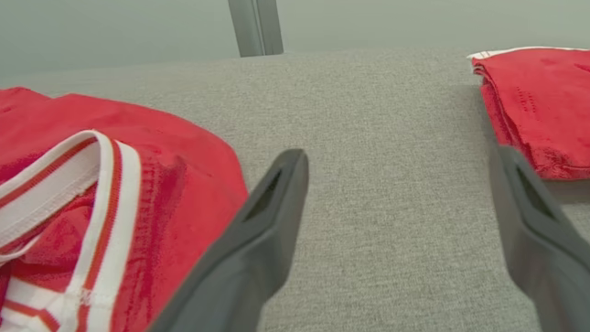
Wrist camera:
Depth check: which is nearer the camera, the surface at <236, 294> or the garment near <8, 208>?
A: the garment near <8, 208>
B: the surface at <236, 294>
B
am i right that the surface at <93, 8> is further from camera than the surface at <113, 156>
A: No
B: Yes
B
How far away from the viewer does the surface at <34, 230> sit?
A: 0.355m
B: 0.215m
B
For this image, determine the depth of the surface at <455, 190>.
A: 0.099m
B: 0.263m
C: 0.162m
B
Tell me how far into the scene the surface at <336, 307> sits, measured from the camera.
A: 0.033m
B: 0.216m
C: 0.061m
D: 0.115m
B
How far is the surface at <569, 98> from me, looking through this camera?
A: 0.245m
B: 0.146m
A
